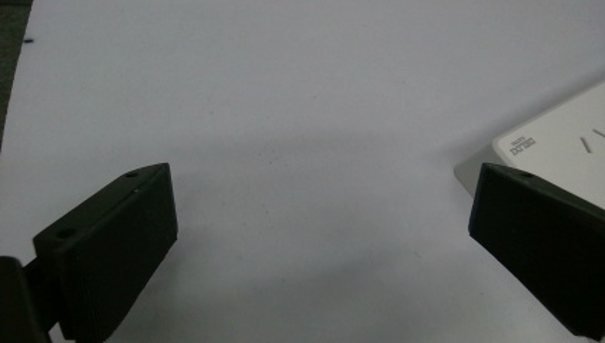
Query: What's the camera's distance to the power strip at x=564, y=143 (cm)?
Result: 12.7
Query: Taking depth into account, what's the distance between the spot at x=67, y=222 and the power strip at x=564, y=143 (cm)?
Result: 17.0
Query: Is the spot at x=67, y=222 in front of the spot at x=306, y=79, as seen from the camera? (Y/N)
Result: Y
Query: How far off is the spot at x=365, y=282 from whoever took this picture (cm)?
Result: 11.1
